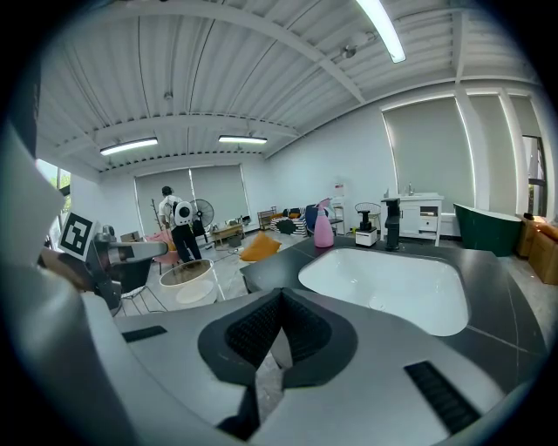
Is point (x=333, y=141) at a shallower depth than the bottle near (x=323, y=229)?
No.
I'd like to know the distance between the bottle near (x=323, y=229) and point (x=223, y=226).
4157 mm.
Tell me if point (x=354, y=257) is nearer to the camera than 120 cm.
Yes.
